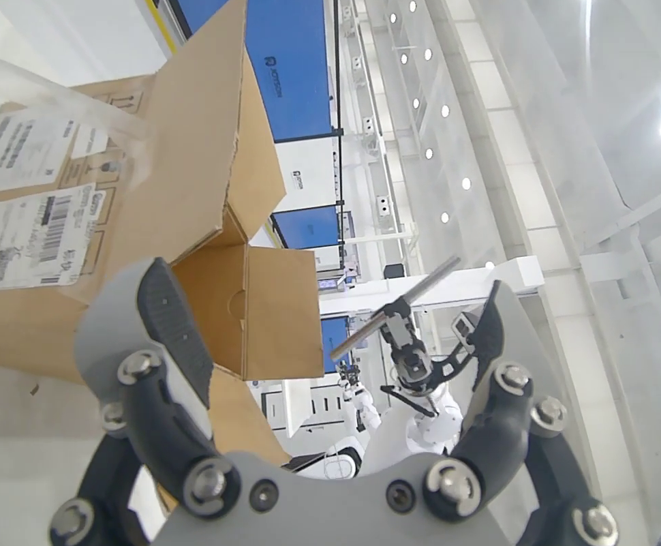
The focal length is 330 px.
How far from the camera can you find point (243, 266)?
21.68 inches

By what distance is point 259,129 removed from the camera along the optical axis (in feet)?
1.477

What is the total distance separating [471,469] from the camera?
0.210 feet

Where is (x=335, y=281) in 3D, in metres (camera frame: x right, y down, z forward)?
(0.109, 0.167, 6.260)

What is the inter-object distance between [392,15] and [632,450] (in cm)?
904.5

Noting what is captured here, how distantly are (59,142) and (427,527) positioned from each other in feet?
1.185

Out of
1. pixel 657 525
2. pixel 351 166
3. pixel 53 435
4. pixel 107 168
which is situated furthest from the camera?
pixel 351 166

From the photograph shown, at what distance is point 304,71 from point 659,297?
4530mm

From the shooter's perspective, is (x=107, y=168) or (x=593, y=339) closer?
(x=107, y=168)

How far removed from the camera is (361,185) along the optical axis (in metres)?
6.692

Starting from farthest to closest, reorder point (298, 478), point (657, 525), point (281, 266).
point (657, 525) → point (281, 266) → point (298, 478)

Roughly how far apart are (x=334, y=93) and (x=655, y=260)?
4.003 m

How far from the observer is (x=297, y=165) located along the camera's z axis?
3.577m

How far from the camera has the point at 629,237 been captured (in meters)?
3.732

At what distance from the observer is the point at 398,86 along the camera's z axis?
7.101 metres

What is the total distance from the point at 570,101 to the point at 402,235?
3400 millimetres

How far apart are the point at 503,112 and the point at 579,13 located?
152.7 centimetres

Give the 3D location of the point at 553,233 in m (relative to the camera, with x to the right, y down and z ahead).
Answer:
(3.161, -0.558, 4.503)

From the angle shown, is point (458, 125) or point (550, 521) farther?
point (458, 125)

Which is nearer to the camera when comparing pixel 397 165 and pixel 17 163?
pixel 17 163

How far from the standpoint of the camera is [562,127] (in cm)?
420.7

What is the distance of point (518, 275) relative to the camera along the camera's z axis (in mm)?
4518

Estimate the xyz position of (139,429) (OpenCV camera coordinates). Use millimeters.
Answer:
(-41, 34, 70)
